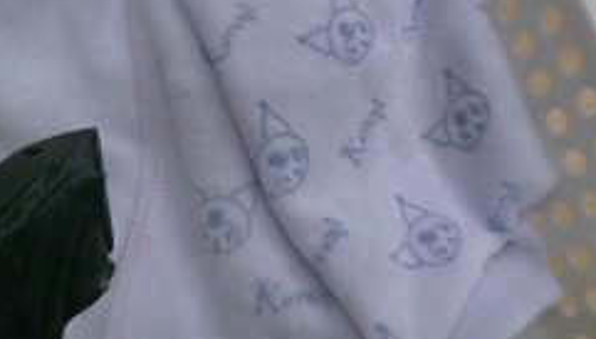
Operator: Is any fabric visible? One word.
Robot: Yes
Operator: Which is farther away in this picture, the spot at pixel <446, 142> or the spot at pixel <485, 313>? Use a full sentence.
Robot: Of the two, the spot at pixel <446, 142> and the spot at pixel <485, 313>, the farther is the spot at pixel <446, 142>.
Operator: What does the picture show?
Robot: A close view of pale lavender fabric printed with blue cartoon faces and lettering, with a dark gripper part at the left and a surface with round holes or dots at the right.
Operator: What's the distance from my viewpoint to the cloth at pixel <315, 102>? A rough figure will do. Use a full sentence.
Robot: From where the picture was taken, the cloth at pixel <315, 102> is about 18 centimetres away.
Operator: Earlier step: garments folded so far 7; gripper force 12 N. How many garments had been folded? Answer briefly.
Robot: 7 garments
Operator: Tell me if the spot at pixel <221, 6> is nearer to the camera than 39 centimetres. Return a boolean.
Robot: True
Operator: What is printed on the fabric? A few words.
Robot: Blue cartoon faces and lettering
